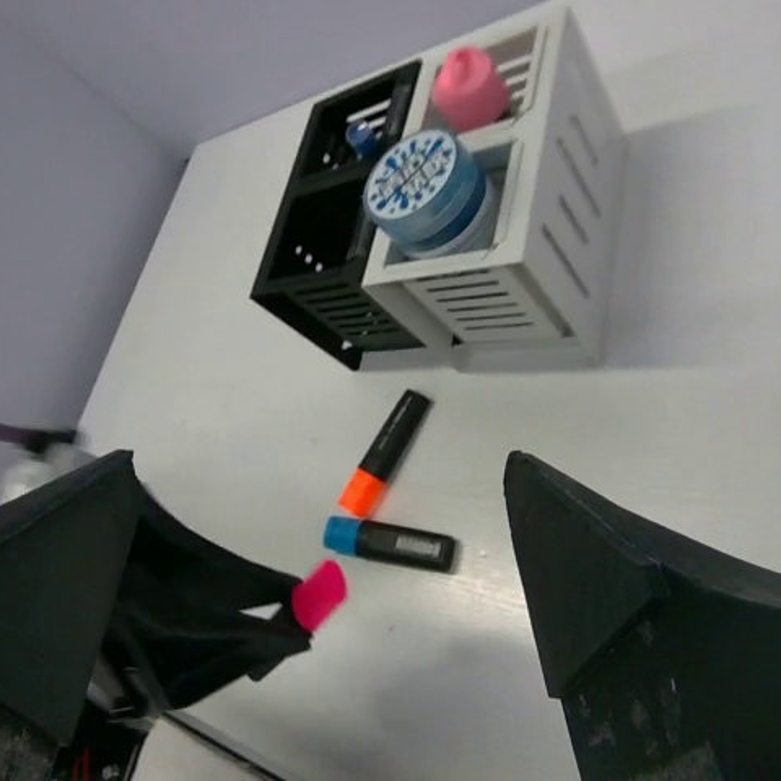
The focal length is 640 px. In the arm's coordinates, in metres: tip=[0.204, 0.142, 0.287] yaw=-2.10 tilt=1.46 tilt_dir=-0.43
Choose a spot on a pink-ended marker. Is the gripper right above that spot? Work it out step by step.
Pink-ended marker: pixel (321, 593)
Where the gripper would land: (663, 639)
Error right in the image ≈ -0.140 m
Error up in the image ≈ 0.024 m
Image right, in the arm's axes = (cos(yaw), sin(yaw)) = (cos(-2.10), sin(-2.10)) = (-0.505, -0.863)
Image up, in the arm's axes = (-sin(yaw), cos(yaw)) = (0.863, -0.505)
Move = error right · image right + error up · image up = -0.140 · (-0.505, -0.863) + 0.024 · (0.863, -0.505) = (0.091, 0.109) m
Goal = tip + move = (0.204, 0.142) + (0.091, 0.109) = (0.295, 0.251) m
Length of the move = √(0.091² + 0.109²) = 0.142 m
Lined up (within 0.02 m)? 0.142 ≥ 0.02, so no
